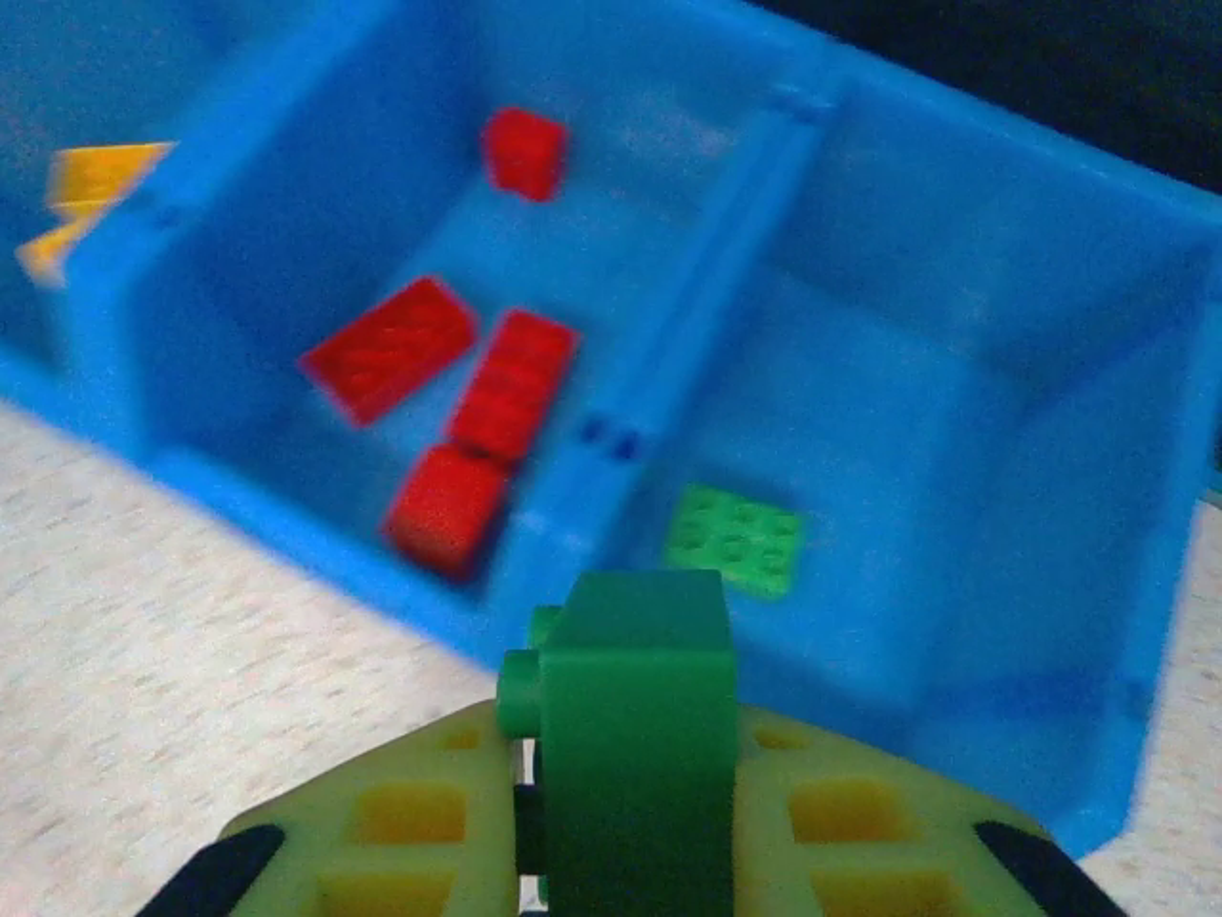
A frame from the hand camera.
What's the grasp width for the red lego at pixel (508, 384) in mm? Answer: 33 mm
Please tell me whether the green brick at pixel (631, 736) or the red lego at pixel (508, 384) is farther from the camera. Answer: The red lego
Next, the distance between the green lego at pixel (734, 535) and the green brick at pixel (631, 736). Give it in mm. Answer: 217 mm
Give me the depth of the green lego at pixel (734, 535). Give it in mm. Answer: 285 mm
